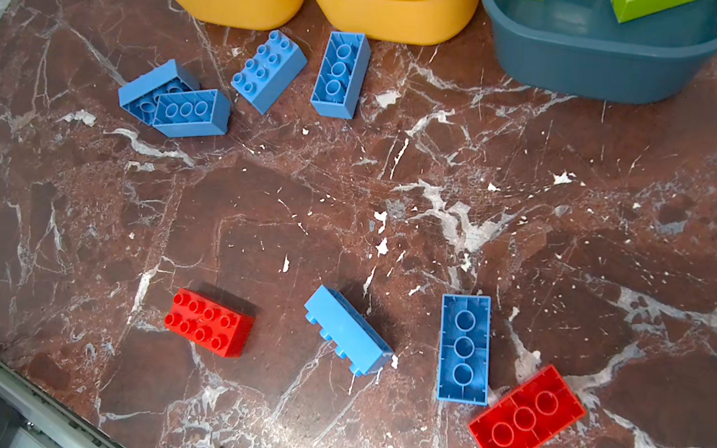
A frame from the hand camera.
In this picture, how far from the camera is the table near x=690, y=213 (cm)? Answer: 22.6 cm
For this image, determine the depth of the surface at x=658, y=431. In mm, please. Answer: 197 mm
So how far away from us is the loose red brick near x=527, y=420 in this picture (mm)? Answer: 209 mm
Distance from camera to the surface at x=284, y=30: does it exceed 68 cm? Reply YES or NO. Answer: NO
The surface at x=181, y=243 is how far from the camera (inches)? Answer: 14.1 in
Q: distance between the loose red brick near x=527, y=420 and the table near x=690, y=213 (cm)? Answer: 16.9 cm
